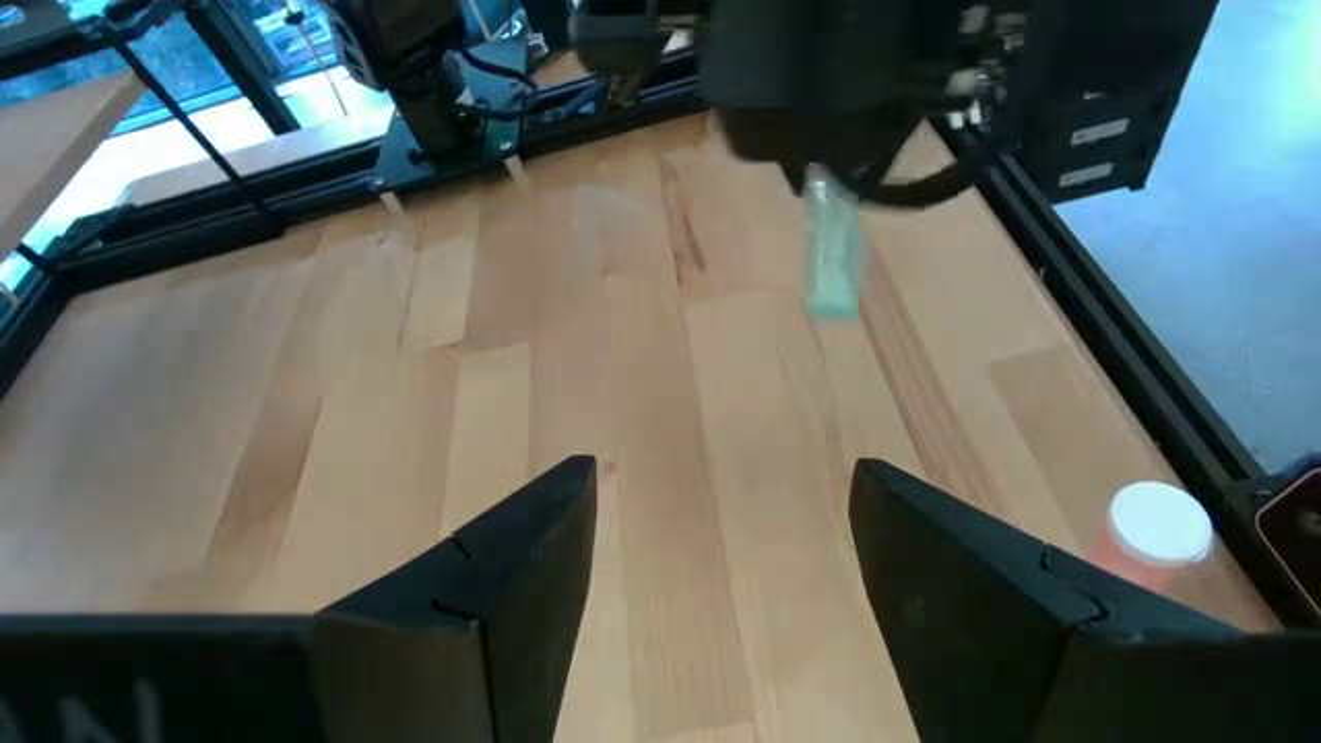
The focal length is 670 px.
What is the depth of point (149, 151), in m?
2.27
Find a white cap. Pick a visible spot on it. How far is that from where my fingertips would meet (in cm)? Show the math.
Where the fingertips would meet: at (728, 494), depth ≈ 11.0 cm
White cap: at (1163, 533), depth ≈ 20.3 cm
Forward = object depth − fingertip depth = 20.3 − 11.0 = 9.3 cm
Right of the fingertips ≈ 14.2 cm
Down from the fingertips ≈ 2.9 cm
Straight-line distance = √(forward² + right² + down²) = √(9.3² + 14.2² + 2.9²) = 17.2 cm
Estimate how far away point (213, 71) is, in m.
2.56
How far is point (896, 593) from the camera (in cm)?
8.9
